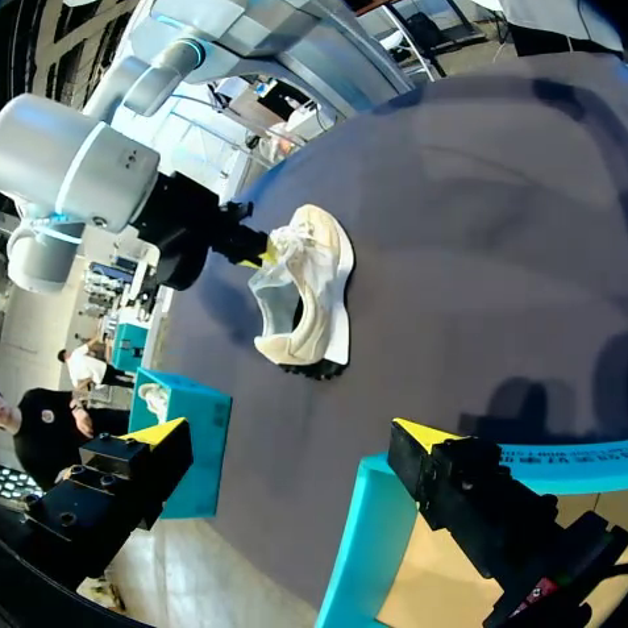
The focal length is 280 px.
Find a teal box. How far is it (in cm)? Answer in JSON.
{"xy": [130, 337], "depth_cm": 145.2}
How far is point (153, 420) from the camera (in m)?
0.760
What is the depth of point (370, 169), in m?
0.440
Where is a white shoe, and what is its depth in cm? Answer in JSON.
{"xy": [312, 269], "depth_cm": 37.2}
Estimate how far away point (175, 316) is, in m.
1.016
